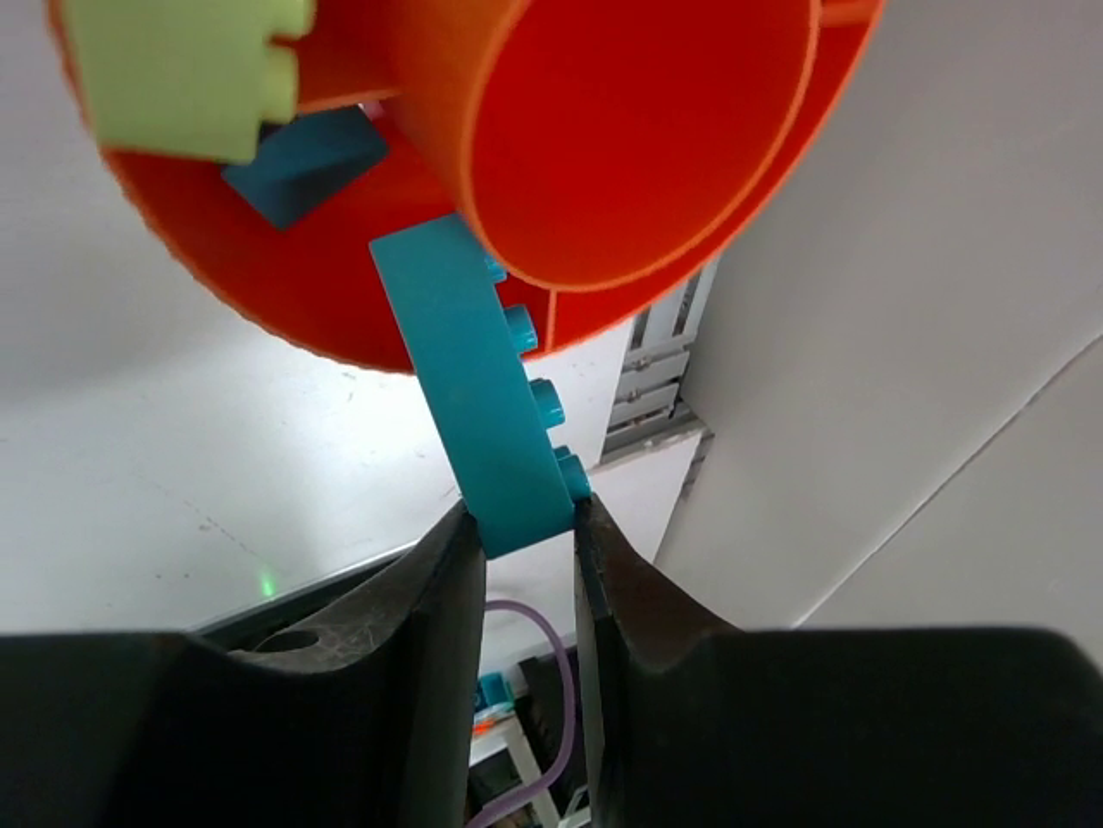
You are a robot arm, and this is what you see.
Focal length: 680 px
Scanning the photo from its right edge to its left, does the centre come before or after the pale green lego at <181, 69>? Before.
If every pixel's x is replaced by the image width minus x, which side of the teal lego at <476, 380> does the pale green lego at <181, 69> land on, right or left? Right.
